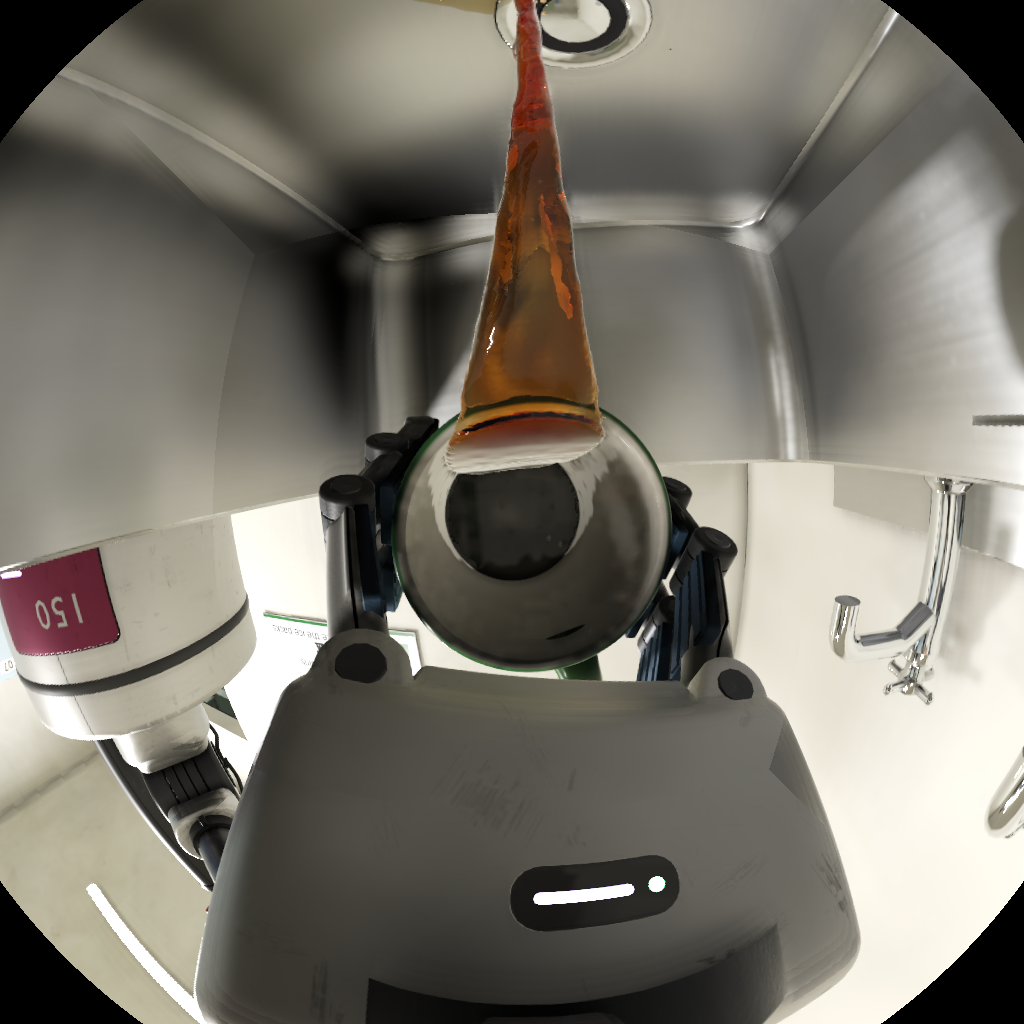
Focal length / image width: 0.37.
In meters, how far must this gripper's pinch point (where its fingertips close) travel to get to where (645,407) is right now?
0.281

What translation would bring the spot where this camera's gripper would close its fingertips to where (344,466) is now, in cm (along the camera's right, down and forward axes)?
(-17.2, -4.2, 20.5)

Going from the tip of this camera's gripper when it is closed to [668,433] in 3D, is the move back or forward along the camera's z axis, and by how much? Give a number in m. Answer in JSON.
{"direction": "forward", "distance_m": 0.223}

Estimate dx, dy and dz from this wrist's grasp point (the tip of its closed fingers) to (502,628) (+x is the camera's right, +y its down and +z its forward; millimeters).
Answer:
(-8, 44, -23)

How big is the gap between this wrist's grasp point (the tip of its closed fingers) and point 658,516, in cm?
5.8

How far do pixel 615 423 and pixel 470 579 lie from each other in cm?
9.8

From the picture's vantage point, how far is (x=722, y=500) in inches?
28.57

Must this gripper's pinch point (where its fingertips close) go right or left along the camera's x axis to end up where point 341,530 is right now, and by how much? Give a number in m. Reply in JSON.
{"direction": "left", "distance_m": 0.043}

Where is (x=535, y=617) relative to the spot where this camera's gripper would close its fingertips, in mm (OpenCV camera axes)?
(4, 43, -10)

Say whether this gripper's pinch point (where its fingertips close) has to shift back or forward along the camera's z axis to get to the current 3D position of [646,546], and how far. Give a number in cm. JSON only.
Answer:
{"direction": "back", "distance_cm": 3.6}

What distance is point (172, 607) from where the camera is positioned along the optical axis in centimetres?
22.7

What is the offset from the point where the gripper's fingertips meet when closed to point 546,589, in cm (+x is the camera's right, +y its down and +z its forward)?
(1.1, 3.8, 1.8)

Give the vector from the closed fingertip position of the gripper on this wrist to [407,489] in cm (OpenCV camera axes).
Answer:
(-3.2, -0.2, -5.2)

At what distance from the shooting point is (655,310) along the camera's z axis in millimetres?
347

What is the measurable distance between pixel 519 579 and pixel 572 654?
3.46 inches

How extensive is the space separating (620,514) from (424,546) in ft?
0.232

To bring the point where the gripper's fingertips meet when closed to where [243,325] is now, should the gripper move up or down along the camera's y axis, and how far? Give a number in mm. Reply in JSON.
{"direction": "up", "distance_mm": 135}

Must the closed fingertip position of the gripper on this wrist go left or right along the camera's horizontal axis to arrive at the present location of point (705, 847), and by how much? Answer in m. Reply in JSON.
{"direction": "right", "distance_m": 0.019}

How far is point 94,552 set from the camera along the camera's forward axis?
0.531ft

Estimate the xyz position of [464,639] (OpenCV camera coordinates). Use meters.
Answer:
(-0.014, 0.037, 0.105)
